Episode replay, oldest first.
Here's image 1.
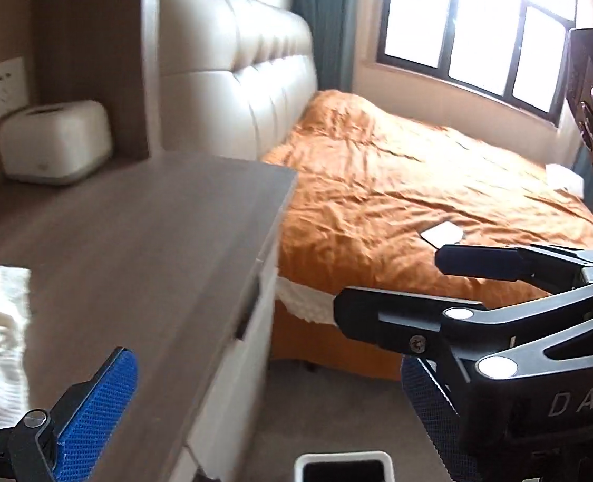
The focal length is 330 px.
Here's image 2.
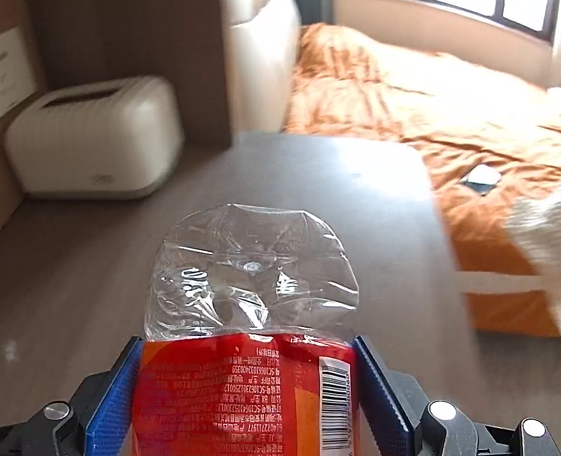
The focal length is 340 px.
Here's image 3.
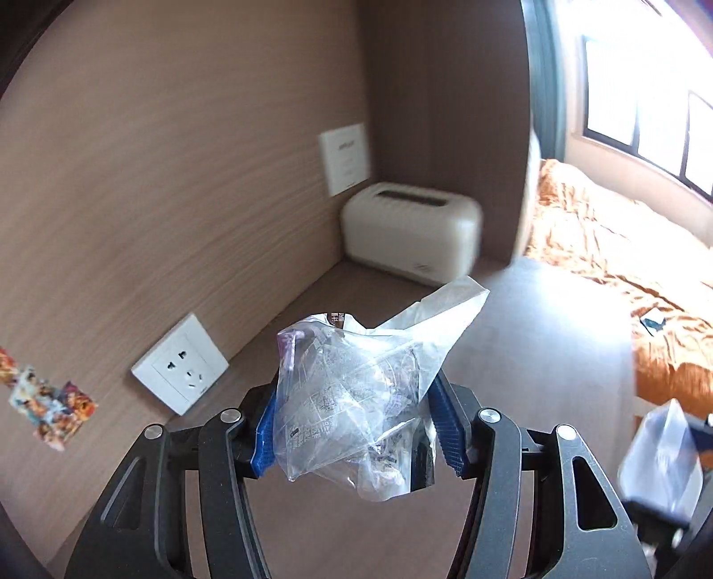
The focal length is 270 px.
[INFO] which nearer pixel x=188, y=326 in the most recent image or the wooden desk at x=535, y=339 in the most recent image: pixel x=188, y=326 in the most recent image
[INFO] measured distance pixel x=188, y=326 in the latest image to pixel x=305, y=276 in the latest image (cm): 16.4
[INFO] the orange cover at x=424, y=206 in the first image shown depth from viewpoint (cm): 97.1
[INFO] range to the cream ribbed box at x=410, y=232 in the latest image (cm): 29.7
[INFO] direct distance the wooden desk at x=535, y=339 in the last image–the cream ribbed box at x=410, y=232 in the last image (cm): 18.5
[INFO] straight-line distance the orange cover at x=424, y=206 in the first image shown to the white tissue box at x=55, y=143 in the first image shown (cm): 96.5
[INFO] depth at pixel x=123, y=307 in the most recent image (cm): 16.3
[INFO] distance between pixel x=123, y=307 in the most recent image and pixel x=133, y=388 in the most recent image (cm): 8.1
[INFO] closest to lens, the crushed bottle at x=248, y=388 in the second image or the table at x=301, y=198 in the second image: crushed bottle
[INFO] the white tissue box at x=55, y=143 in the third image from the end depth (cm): 29.0
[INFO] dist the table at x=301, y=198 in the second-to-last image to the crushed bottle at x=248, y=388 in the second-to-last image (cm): 23.4
